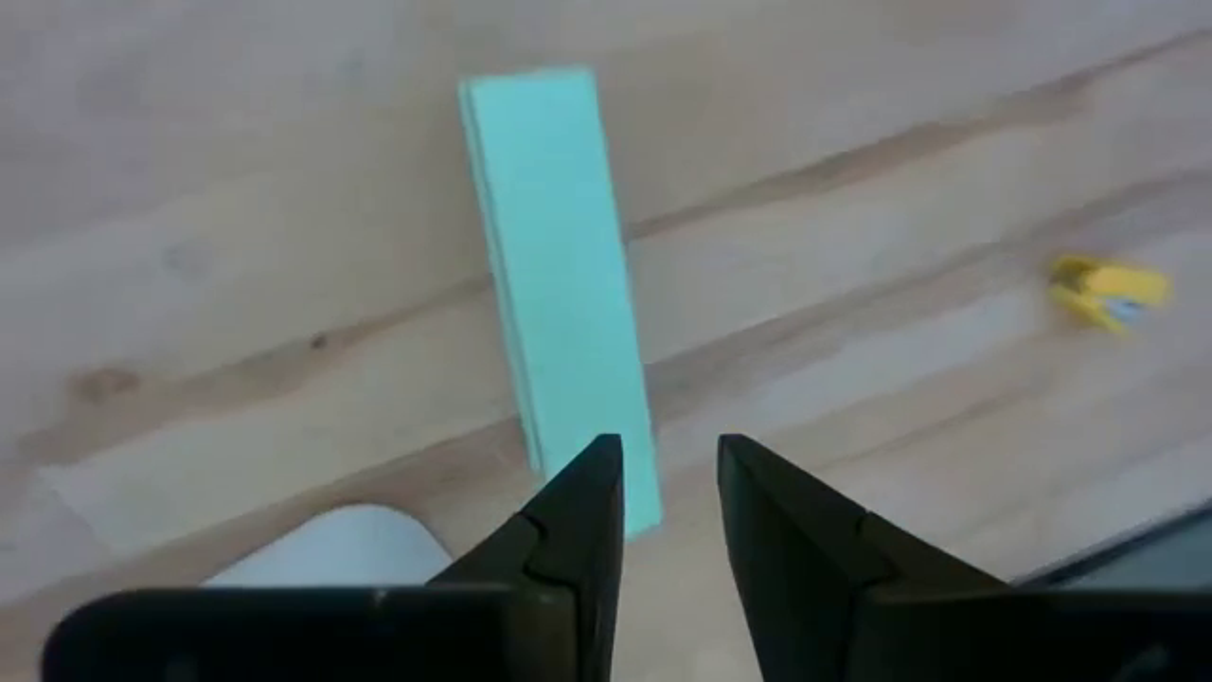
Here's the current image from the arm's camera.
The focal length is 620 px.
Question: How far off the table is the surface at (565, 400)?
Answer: 5.1 cm

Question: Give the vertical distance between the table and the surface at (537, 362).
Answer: 4.9 cm

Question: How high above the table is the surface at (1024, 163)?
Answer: 0.0 cm

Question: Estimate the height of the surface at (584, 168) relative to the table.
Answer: 3.9 cm

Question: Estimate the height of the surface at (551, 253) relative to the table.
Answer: 4.3 cm

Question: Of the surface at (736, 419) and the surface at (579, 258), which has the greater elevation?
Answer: The surface at (579, 258)

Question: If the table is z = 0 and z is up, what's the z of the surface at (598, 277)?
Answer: 4.5 cm

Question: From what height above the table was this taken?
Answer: 18.1 cm

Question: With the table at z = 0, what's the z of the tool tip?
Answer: 9.2 cm

